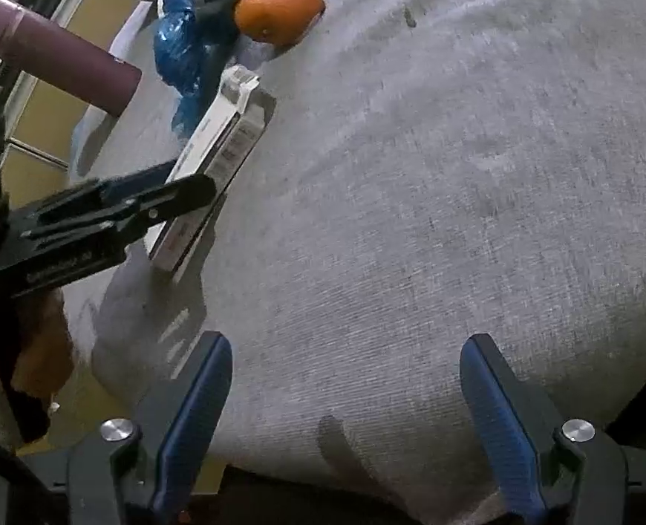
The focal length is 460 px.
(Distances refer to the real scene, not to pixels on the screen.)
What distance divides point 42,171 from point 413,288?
28.14 inches

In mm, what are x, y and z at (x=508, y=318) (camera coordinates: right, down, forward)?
(54, 17, 126)

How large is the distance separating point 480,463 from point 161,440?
0.103 meters

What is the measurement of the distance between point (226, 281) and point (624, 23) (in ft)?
0.681

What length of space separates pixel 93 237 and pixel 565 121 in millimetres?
194

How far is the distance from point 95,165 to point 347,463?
45.2 centimetres

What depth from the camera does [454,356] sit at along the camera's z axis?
0.442 ft

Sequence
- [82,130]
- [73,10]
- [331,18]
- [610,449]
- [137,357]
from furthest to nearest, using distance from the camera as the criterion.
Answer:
[73,10]
[82,130]
[137,357]
[331,18]
[610,449]

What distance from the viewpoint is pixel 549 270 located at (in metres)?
0.121

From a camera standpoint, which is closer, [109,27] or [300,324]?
[300,324]

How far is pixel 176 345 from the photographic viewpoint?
0.242 meters

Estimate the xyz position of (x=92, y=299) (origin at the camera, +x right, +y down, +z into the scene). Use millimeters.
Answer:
(-195, 35, 352)

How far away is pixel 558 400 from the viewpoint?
0.115m

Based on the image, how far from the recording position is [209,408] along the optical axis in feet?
0.343

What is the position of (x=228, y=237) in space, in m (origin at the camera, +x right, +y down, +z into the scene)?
(-0.049, -0.013, 0.235)

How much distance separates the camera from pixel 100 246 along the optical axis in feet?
0.625

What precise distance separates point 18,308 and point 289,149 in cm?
16.6

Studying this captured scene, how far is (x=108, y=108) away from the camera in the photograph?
464 millimetres

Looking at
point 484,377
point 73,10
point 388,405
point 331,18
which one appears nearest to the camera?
point 484,377

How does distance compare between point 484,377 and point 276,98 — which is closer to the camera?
point 484,377

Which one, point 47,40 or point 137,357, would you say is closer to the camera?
point 137,357

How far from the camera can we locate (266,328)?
196 millimetres

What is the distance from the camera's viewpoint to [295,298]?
0.189 m
